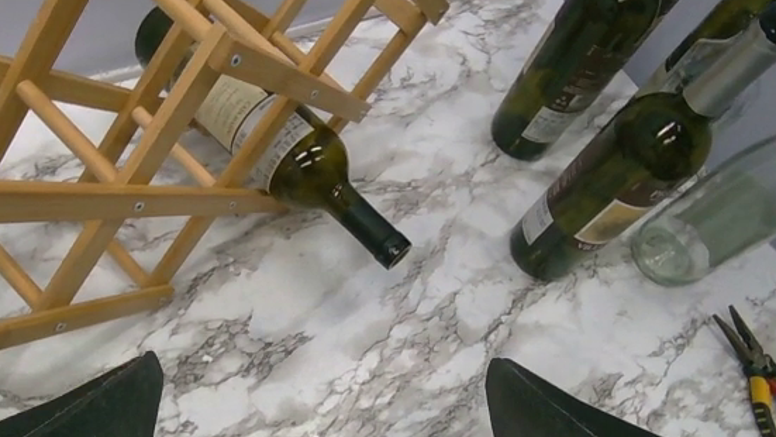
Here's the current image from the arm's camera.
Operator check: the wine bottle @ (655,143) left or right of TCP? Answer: right
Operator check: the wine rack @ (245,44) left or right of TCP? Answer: left
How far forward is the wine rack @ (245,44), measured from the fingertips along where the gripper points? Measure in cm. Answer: 22 centimetres
